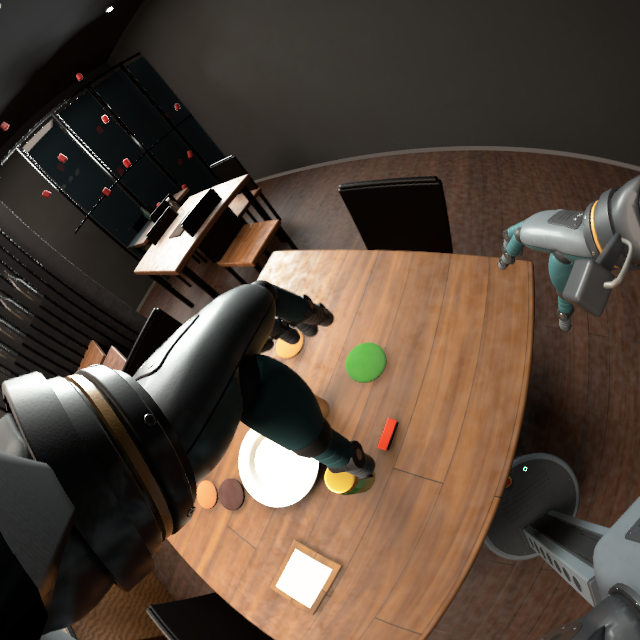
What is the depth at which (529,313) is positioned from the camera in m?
0.558

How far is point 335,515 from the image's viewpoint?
0.534 meters

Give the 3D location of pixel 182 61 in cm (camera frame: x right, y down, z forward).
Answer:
(-170.7, -321.0, 203.5)

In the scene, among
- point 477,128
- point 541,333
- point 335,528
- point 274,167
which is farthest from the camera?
point 274,167

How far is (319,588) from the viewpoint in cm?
42.9

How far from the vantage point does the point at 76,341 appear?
71.46 inches

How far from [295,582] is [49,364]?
265.4cm

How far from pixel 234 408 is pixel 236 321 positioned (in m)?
0.035

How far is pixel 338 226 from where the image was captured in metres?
2.279

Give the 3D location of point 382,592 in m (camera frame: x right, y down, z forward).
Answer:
(0.137, 0.599, 0.384)

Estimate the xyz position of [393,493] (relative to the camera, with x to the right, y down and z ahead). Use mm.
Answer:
(162, 382, 511)

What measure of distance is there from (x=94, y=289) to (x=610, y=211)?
295.4 cm

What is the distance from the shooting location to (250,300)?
0.389 feet

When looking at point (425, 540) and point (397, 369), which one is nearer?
point (425, 540)

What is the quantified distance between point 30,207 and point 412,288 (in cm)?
432.2

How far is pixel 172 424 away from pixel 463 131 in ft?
10.069

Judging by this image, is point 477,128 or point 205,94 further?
point 205,94

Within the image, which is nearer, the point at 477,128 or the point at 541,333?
the point at 541,333

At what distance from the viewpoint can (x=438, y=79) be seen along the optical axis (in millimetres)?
1640

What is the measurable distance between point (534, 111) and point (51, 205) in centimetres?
547.8

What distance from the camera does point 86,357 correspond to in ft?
6.052

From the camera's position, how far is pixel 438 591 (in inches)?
13.31

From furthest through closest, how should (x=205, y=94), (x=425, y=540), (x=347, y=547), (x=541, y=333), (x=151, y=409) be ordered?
(x=205, y=94)
(x=541, y=333)
(x=347, y=547)
(x=425, y=540)
(x=151, y=409)
